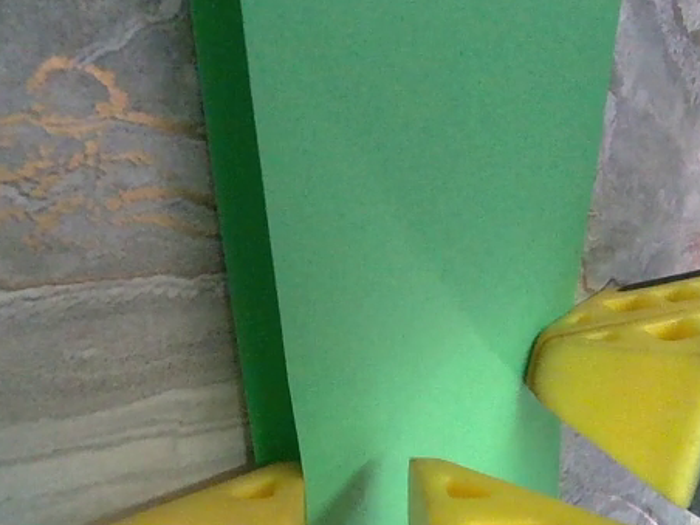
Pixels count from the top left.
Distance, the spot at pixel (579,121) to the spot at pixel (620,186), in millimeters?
34 millimeters
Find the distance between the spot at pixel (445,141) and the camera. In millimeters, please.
104 millimeters
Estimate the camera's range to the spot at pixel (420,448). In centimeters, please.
12.1 centimeters
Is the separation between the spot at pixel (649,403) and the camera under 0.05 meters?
No
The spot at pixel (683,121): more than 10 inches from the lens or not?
No
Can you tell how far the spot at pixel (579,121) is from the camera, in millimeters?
133 millimeters
